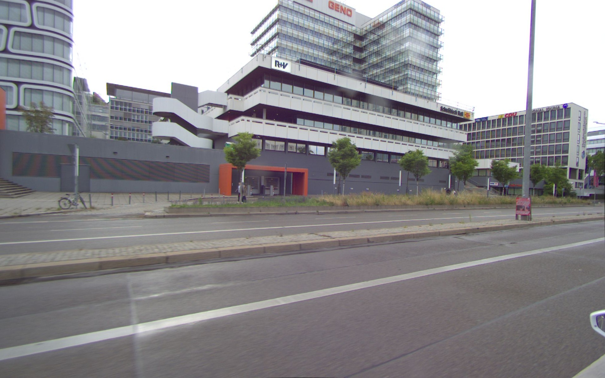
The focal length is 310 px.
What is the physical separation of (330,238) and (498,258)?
3984mm

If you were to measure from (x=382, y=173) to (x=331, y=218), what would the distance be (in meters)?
41.4

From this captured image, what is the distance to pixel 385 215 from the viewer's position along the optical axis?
1911 cm

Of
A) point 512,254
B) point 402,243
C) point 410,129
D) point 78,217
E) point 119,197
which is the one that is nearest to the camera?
point 512,254

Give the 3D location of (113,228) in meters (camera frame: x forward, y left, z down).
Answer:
(11.65, 7.19, 1.36)

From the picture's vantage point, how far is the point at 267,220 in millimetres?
15158

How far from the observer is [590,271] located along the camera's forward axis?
6.05 meters

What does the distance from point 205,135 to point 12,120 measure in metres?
24.5

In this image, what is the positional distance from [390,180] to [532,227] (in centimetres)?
4435

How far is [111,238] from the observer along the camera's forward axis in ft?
29.5

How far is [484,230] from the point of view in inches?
503

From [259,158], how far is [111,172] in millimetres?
17581

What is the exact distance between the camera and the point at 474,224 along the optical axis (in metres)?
12.4

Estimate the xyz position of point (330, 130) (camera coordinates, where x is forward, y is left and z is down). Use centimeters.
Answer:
(4743, -387, -895)

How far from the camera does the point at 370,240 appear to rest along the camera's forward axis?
923cm

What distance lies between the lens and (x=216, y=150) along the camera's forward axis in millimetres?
39852

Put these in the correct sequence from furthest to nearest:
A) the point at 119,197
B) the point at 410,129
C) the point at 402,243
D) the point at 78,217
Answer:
the point at 410,129 → the point at 119,197 → the point at 78,217 → the point at 402,243

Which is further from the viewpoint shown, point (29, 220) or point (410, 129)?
point (410, 129)

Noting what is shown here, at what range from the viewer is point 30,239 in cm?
877

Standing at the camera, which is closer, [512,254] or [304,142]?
[512,254]

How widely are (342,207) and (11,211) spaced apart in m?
19.4

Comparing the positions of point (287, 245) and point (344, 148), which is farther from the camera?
point (344, 148)

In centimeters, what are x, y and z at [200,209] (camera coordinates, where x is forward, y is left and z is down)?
(1838, 616, 102)
